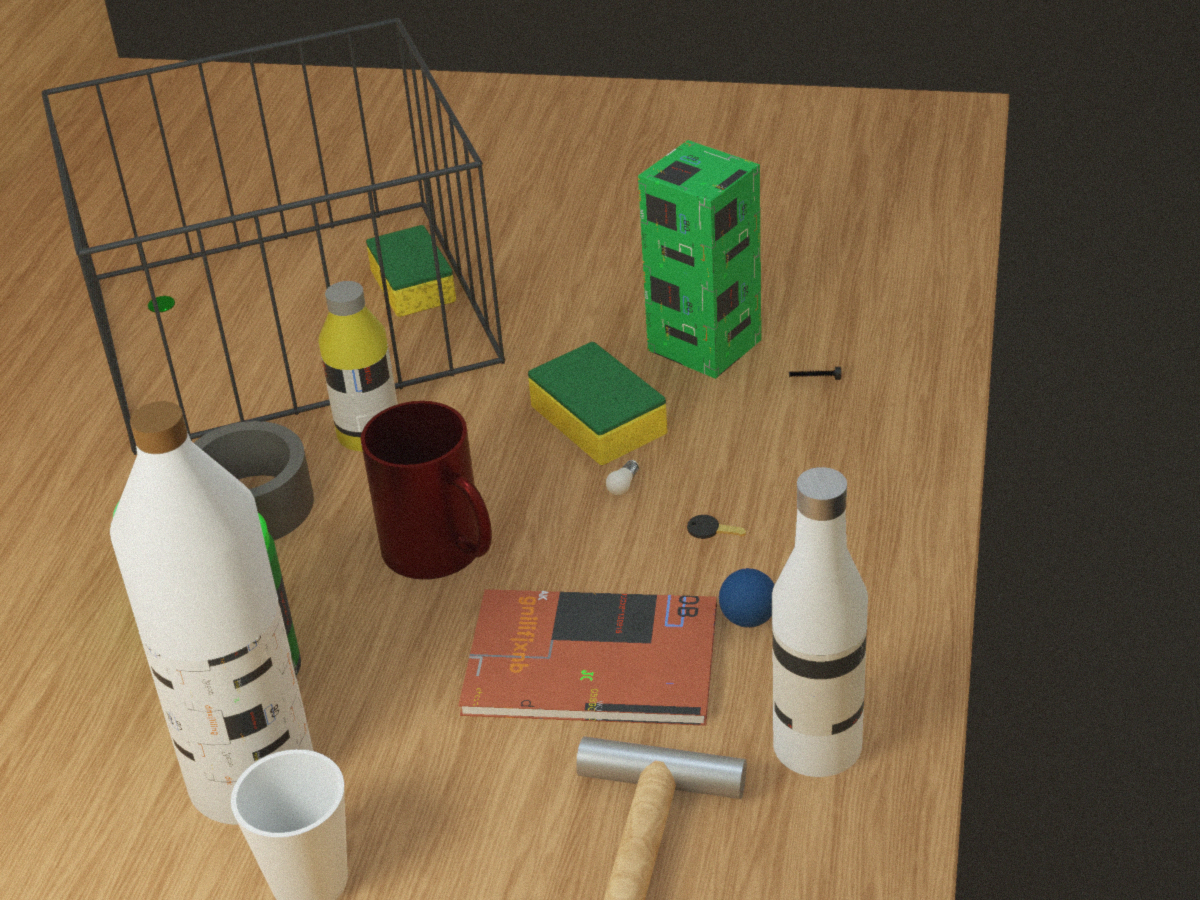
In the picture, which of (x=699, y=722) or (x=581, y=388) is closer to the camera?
(x=699, y=722)

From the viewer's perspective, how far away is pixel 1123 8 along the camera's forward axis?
12.271ft

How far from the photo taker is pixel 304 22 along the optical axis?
154.26 inches

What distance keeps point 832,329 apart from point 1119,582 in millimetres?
1005

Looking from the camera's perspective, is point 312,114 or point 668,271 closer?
point 668,271

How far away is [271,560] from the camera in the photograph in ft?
4.189

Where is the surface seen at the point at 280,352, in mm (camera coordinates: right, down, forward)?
(-284, -87, 1666)

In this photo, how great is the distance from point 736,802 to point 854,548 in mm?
263

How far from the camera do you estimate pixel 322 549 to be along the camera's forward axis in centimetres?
145.8

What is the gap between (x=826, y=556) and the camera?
1.144 meters

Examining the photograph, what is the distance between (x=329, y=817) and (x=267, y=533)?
22.5 centimetres

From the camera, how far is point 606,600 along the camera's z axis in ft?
4.523

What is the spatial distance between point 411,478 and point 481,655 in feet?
0.452

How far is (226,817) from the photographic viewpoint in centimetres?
124.6

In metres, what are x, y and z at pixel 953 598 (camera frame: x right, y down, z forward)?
(0.259, 0.109, 1.373)

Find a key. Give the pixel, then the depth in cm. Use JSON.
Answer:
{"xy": [710, 527], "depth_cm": 144.5}

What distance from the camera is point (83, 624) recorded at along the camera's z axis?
4.622 ft

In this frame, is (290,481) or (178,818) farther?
(290,481)
